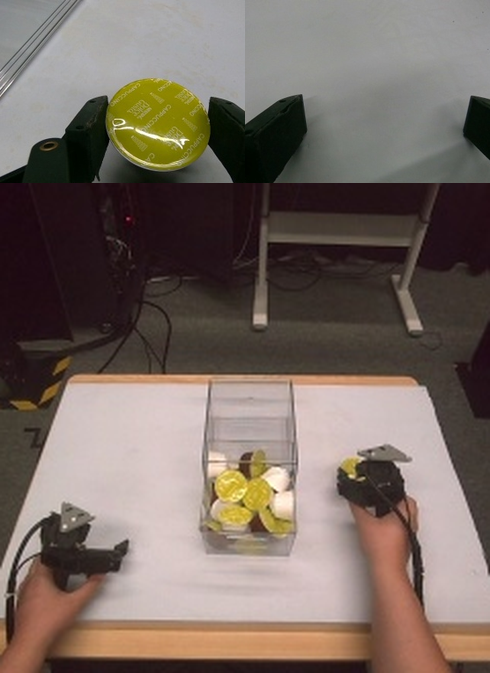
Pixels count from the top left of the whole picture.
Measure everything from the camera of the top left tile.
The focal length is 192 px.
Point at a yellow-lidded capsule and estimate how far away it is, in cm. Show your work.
Location: (158, 123)
Endpoints: (106, 125), (209, 125)
Apparent span = 209 - 106 = 103 px
Actual span ~ 4.8 cm
Distance = focal length * actual span / apparent span = 192 * 4.8 / 103 = 8.9 cm
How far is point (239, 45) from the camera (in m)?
0.195
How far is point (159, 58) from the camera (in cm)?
17.5
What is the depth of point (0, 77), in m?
0.144
